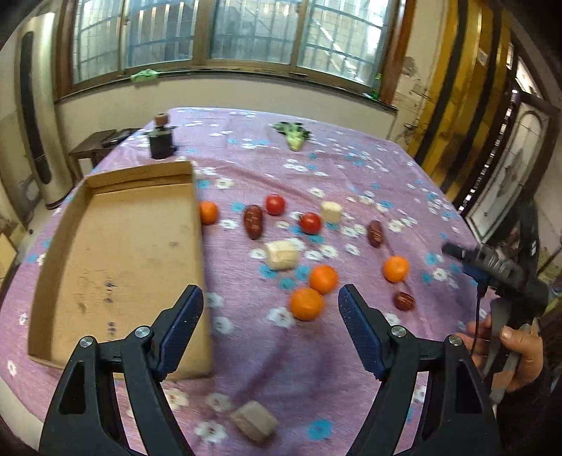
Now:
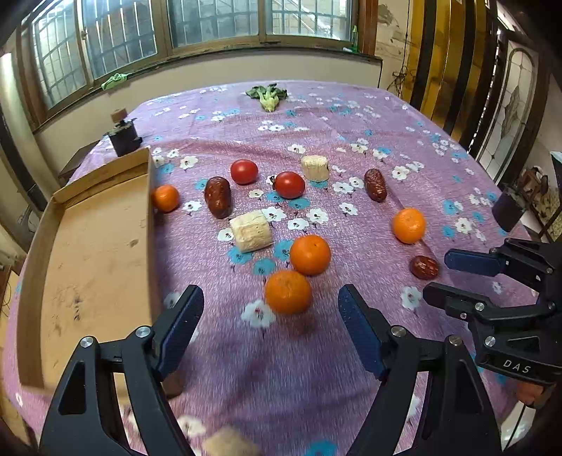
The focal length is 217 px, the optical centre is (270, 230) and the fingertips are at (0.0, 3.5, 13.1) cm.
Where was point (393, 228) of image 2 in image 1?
[384, 269]
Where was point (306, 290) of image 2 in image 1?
[319, 304]
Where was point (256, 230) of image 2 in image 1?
[287, 255]
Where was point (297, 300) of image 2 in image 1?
[313, 310]
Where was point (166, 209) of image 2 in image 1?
[207, 222]
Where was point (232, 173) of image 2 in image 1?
[265, 204]
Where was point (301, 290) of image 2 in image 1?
[316, 304]
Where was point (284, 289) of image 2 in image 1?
[305, 301]
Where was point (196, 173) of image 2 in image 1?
[232, 195]
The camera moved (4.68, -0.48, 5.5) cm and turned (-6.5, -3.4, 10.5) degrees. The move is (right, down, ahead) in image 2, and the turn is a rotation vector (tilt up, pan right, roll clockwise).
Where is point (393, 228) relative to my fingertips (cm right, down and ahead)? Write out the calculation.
In image 1: (384, 269)
Lens distortion: too large to triangulate
Depth ≈ 19.8 cm
Right of the camera ≈ 12.8 cm
Down from the camera ≈ -0.1 cm
Offset = (right, down, depth) - fingertips = (12.8, -0.1, 19.8) - (0.0, 3.5, 13.1) = (12.8, -3.6, 6.7) cm
Would the fingertips close on that exact spot? no
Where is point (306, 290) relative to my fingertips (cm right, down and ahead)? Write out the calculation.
In image 1: (319, 304)
Lens distortion: too large to triangulate
Depth ≈ 14.7 cm
Right of the camera ≈ 2.6 cm
Down from the camera ≈ 4.3 cm
Offset = (right, down, depth) - fingertips = (2.6, 4.3, 14.7) - (0.0, 3.5, 13.1) = (2.6, 0.8, 1.6) cm
Would the fingertips close on that exact spot? maybe
